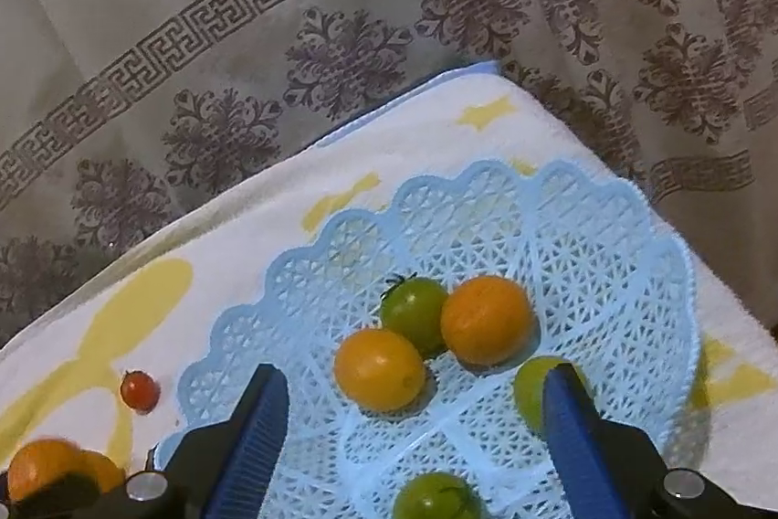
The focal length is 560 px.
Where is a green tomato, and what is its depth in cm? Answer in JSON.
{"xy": [439, 513], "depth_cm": 16.8}
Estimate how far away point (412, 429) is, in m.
0.229
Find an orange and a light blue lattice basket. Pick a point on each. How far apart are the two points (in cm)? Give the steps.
Orange: pixel (485, 315), depth: about 22.5 cm
Light blue lattice basket: pixel (606, 278), depth: about 21.5 cm
Gap in the image plane: about 5.1 cm
Depth gap = 22.5 - 21.5 = 1.0 cm
Total distance = sqrt(gap in the image plane^2 + depth gap^2) = sqrt(5.1^2 + 1.0^2) = 5.2 cm
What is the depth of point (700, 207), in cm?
62.1
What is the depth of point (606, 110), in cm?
51.8
